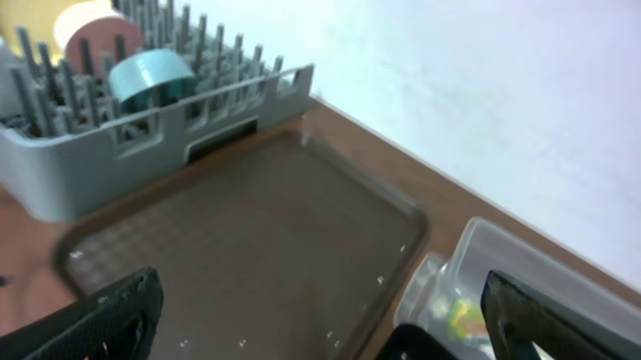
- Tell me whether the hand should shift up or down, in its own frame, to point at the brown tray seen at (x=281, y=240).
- In the gripper's frame, pointing straight at the brown tray seen at (x=281, y=240) requires the gripper to move down.
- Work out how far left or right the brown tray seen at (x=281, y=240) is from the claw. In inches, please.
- Measured left/right from the fingertips, the brown tray seen at (x=281, y=240) sits 1.8 inches to the left.
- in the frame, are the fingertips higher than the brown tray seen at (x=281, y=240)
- No.
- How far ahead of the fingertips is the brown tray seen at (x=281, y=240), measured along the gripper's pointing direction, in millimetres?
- Only counting the approach direction, the brown tray seen at (x=281, y=240) is forward of the fingertip plane by 268 millimetres.
